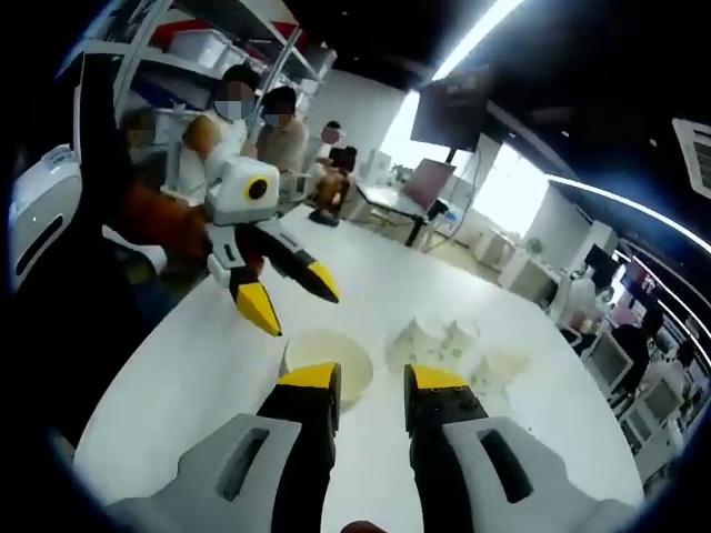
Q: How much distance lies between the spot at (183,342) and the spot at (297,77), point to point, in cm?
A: 361.3 centimeters
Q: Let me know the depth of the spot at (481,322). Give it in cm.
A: 56.9 centimeters
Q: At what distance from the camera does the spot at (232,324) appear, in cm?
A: 27.1 centimeters
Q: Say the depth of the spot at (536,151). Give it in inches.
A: 153.5 inches
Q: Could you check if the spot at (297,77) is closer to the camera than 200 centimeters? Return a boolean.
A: false
